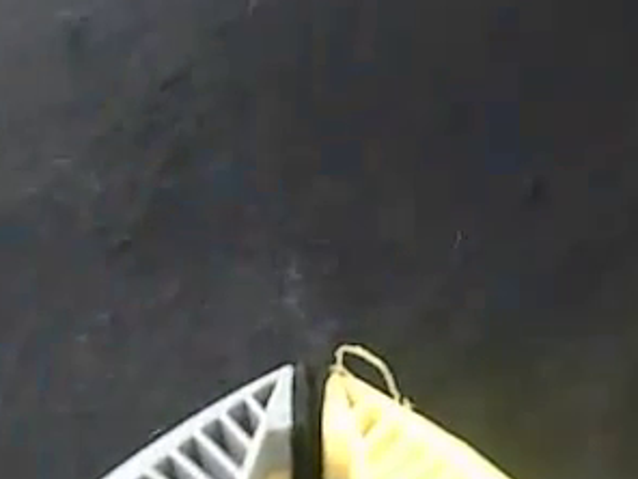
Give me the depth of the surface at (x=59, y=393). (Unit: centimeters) About 37.3 cm
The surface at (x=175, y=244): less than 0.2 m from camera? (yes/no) No
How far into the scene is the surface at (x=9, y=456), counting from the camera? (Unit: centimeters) About 36.6 cm
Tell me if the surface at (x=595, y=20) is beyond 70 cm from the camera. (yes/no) No
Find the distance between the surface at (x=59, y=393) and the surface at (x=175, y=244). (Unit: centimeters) About 7.1 cm
